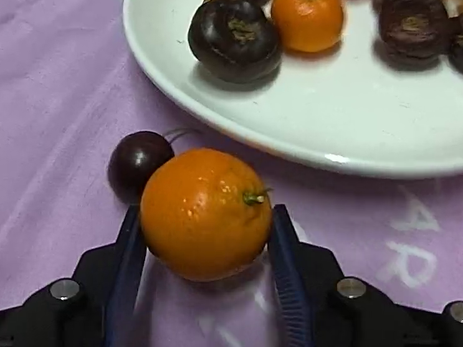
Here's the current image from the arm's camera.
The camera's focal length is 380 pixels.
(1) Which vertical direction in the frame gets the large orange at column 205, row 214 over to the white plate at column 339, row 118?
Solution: up
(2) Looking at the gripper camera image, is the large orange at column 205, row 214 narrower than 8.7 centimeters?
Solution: yes
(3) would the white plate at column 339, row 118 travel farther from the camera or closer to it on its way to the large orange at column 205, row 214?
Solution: closer
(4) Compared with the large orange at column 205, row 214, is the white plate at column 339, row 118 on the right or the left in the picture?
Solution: right
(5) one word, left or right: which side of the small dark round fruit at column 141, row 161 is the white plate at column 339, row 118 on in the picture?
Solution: right
